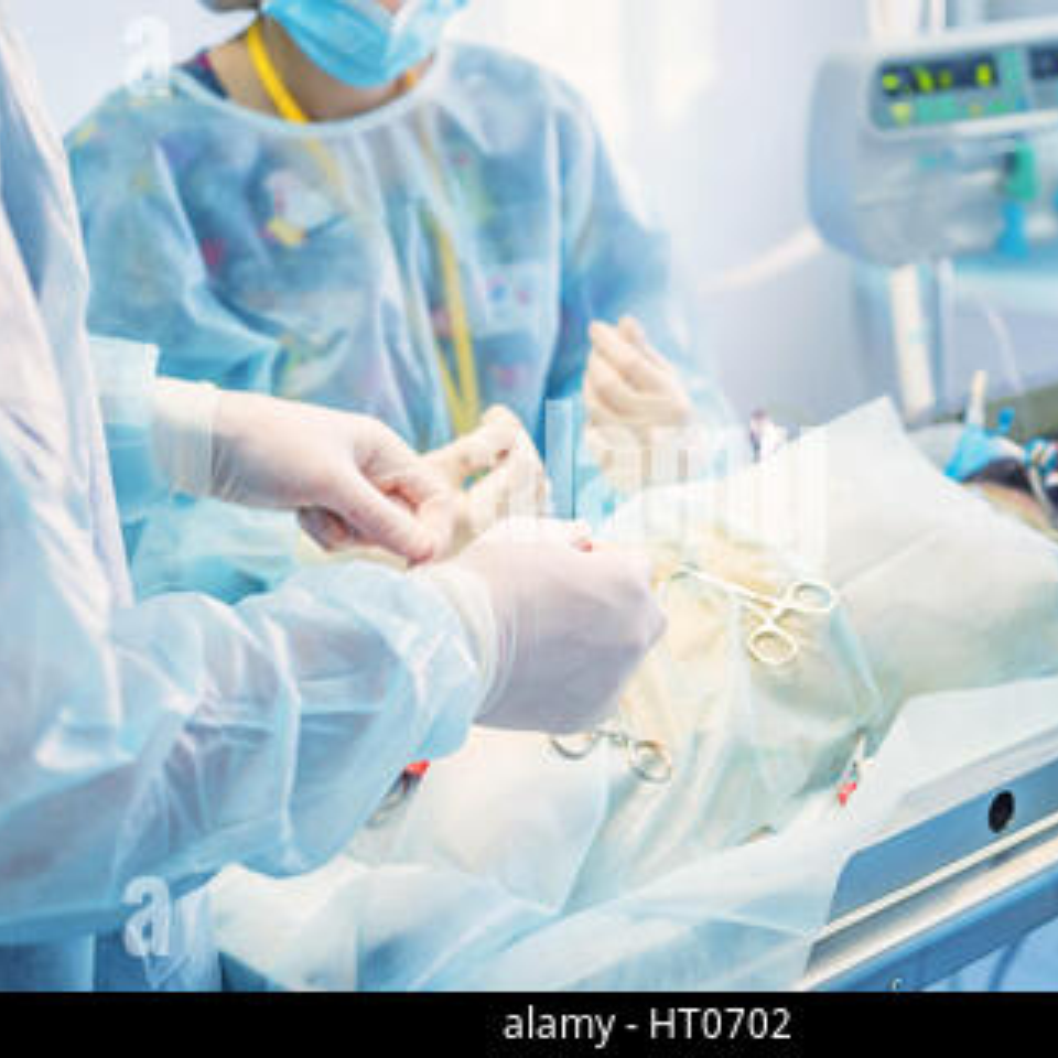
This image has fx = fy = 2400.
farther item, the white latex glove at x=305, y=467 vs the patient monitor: patient monitor
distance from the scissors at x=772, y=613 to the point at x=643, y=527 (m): 0.1
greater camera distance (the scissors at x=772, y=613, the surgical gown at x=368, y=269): surgical gown
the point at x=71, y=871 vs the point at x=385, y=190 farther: point at x=385, y=190
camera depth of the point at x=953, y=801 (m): 1.4
